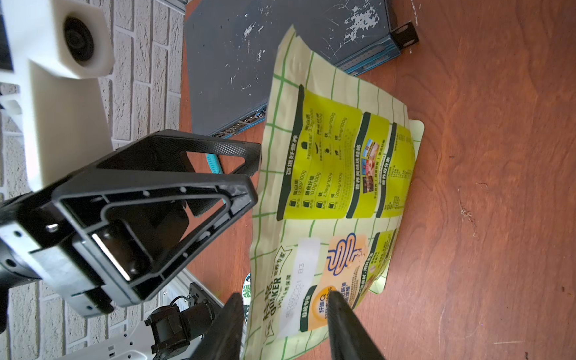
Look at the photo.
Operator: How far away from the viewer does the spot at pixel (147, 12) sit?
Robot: The depth is 63.8 cm.
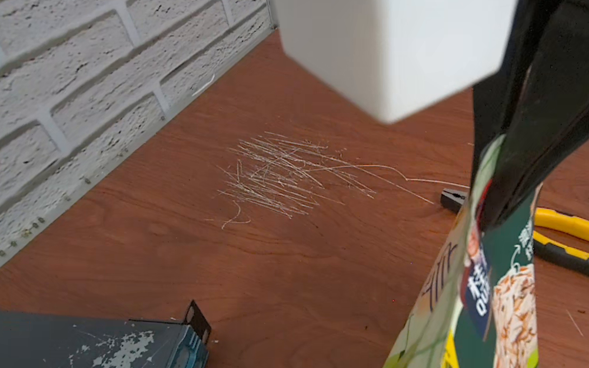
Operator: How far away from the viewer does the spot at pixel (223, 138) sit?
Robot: The depth is 52.3 cm.
